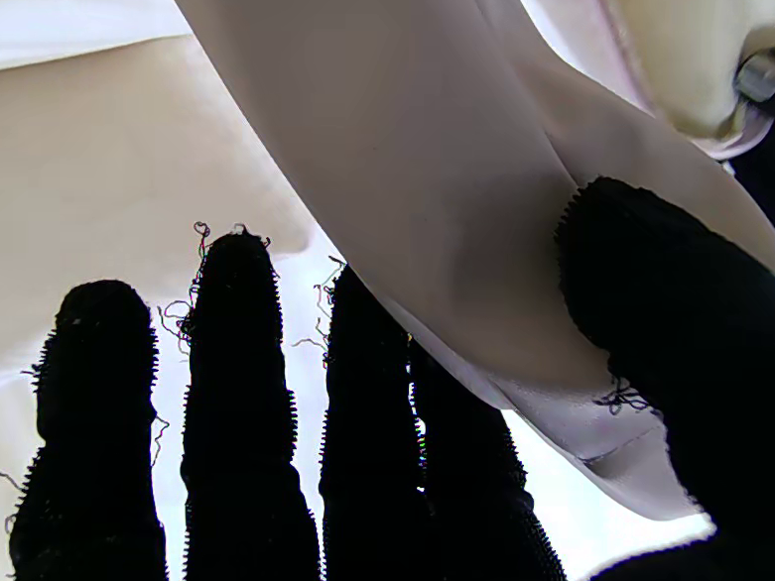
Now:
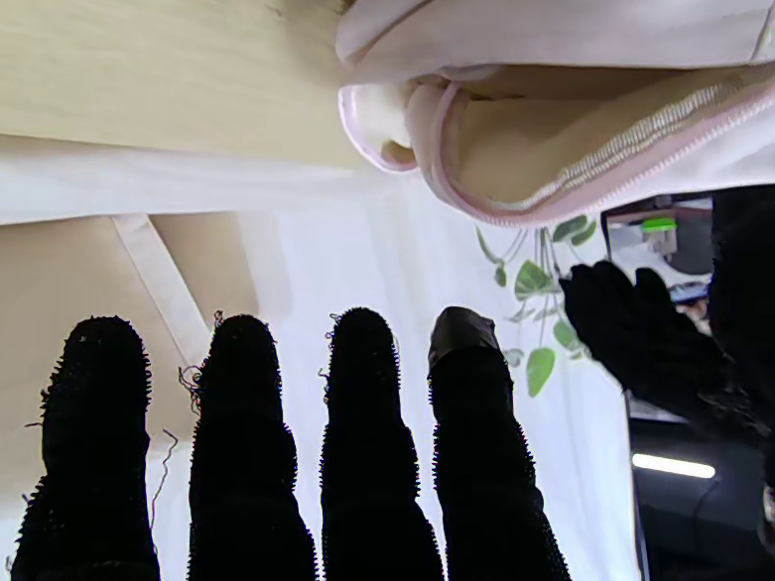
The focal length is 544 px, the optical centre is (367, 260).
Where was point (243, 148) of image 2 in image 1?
out of view
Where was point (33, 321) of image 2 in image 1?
[119, 150]
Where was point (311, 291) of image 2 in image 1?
hidden
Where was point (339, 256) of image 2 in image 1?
hidden
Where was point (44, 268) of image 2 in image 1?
[119, 97]
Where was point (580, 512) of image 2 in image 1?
hidden
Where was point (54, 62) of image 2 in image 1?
out of view
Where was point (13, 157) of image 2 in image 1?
out of view
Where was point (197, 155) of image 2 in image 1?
out of view
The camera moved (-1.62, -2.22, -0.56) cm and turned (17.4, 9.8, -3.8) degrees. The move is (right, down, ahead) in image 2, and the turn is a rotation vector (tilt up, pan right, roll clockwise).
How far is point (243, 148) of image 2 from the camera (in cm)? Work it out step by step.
Match in image 1: out of view, so can't triangulate
Depth by eye ~ 51.8 cm
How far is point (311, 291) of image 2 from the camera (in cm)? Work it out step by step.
Match in image 1: hidden, so can't triangulate
Depth by eye ~ 62.0 cm
